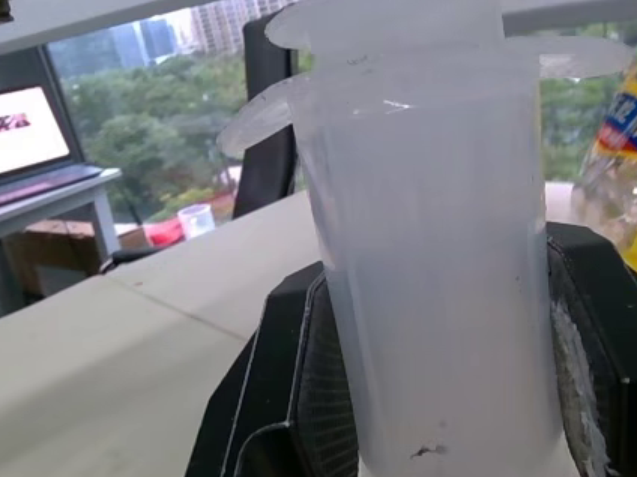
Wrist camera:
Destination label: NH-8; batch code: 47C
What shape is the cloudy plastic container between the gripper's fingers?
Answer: A tapered cylinder, wider at the top, with rounded tabs
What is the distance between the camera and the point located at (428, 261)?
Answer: 7.7 centimeters.
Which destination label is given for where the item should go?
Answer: NH-8
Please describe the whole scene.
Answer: A black gripper is around a cloudy, see-through plastic container above a pale tabletop. Behind it are a black chair and an open laptop on another table, with part of a clear bottle at the right edge. Large windows look out on green trees and tall buildings.
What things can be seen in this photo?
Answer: A cloudy plastic cup-like container between black gripper fingers, a pale tabletop, a laptop, a black chair, a clear plastic bottle and a window with trees and buildings outside.
